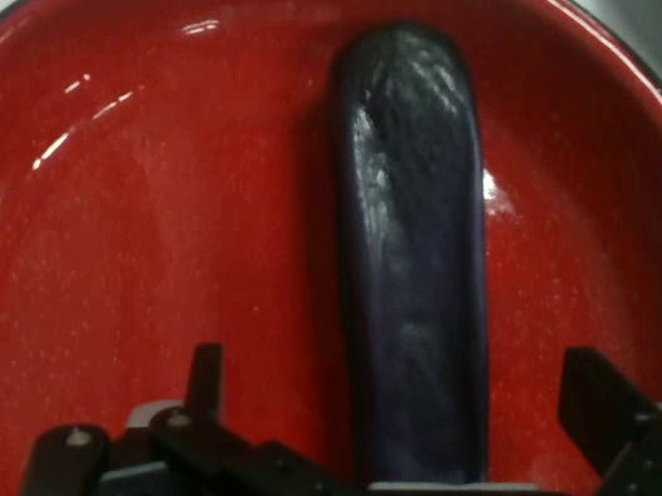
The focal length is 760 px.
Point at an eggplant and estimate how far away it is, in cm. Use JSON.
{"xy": [411, 269], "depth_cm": 19.4}
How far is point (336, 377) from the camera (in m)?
0.223
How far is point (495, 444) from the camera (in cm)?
21.9
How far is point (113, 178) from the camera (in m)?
0.234
